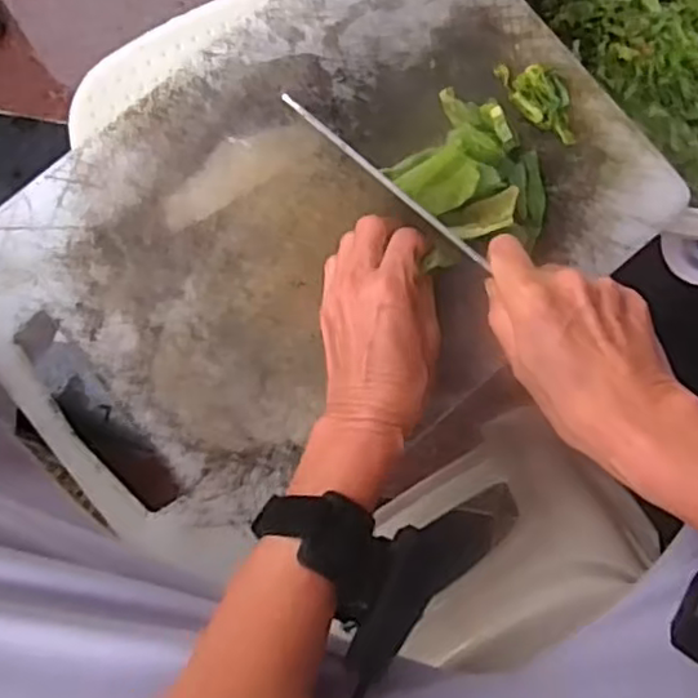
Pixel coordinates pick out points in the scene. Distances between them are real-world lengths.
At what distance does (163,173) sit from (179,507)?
20.3 centimetres

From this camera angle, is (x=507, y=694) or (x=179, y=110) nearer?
(x=507, y=694)

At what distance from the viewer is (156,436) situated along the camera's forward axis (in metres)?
0.506

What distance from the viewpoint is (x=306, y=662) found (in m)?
0.376

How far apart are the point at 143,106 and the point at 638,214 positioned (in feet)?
1.050

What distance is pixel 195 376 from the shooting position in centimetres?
49.9

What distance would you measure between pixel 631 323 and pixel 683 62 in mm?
320

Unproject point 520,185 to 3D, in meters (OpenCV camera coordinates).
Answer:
(0.106, -0.102, 0.463)

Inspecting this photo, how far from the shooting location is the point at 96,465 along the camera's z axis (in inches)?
20.07

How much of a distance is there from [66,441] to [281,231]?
17.7cm

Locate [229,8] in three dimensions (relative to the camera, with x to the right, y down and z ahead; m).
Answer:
(-0.079, -0.225, 0.488)

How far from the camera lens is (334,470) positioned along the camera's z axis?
0.405 m

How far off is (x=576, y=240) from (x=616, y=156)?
0.060 meters

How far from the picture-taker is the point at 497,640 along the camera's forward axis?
0.505m

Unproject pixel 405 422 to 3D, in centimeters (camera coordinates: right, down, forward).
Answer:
(3.1, 3.3, 42.2)

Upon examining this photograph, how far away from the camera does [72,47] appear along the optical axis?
0.801 metres

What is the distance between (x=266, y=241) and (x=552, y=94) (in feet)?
0.657

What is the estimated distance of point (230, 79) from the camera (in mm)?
481

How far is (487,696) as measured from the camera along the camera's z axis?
0.442m
